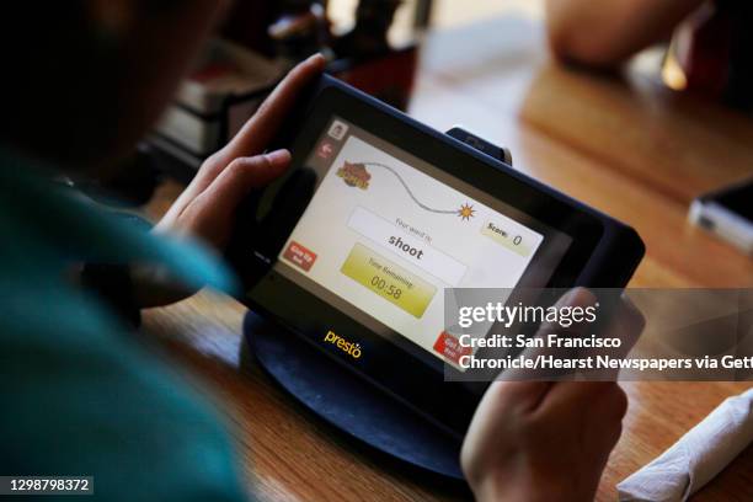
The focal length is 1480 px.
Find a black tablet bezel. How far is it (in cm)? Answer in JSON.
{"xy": [480, 176], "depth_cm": 75.2}
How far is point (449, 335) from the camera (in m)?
0.747
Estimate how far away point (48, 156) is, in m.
0.549
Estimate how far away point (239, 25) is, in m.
1.051
